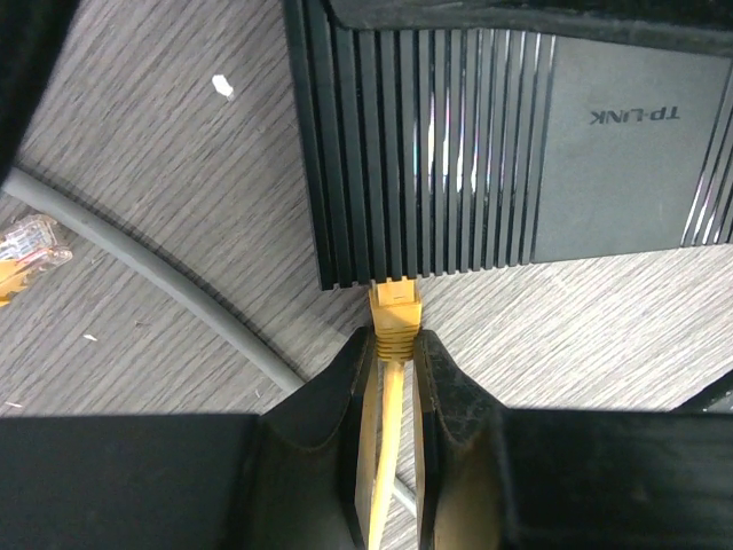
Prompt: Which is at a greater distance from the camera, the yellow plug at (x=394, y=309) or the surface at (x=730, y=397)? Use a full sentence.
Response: Given the yellow plug at (x=394, y=309) and the surface at (x=730, y=397), the farther one from the lens is the surface at (x=730, y=397).

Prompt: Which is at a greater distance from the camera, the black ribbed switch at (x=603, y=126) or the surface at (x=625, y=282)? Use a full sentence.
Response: Given the black ribbed switch at (x=603, y=126) and the surface at (x=625, y=282), the farther one from the lens is the surface at (x=625, y=282).

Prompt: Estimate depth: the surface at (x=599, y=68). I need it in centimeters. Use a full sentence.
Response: The surface at (x=599, y=68) sits 9.2 cm from the camera.

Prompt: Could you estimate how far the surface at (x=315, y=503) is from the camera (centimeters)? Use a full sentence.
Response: Seen from the camera, the surface at (x=315, y=503) lies at a depth of 5.6 cm.

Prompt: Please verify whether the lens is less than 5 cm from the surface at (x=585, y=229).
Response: No

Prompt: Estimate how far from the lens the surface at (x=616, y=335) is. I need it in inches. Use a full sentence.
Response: The z-distance from the camera to the surface at (x=616, y=335) is 6.4 in.

